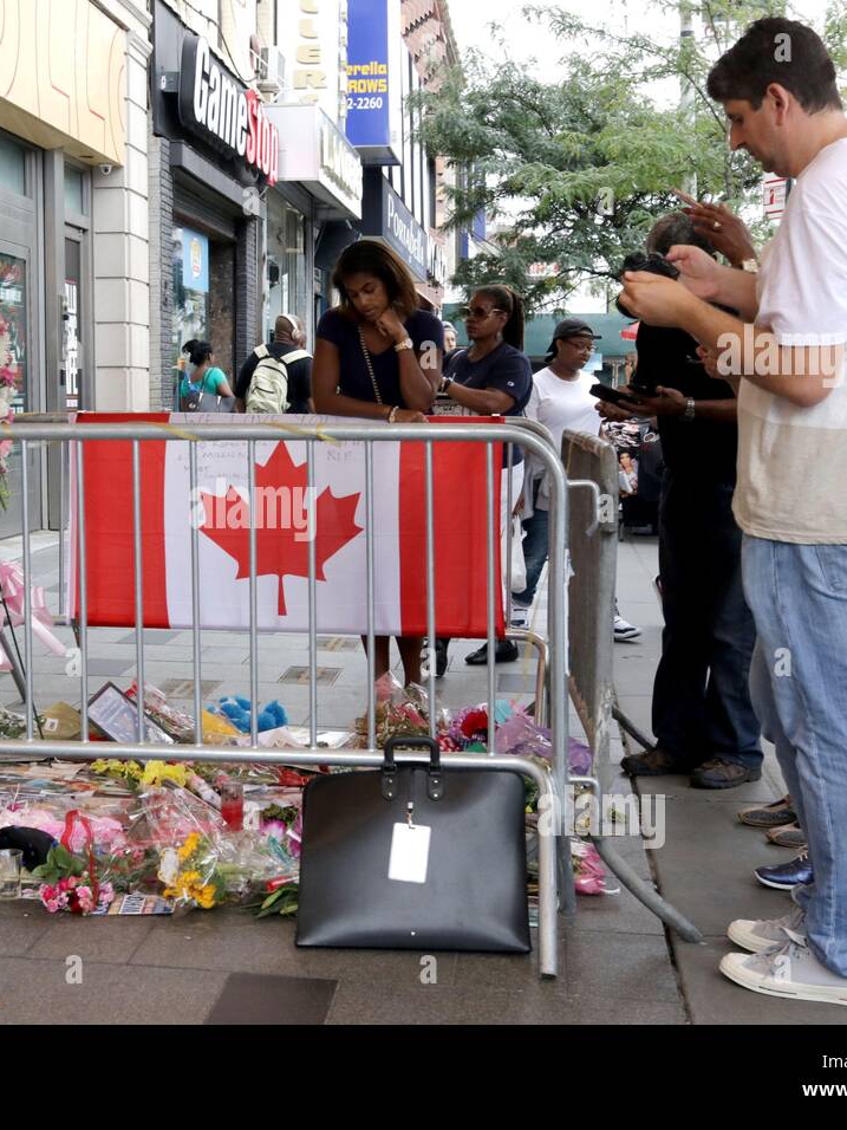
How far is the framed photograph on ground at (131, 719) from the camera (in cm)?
514.5
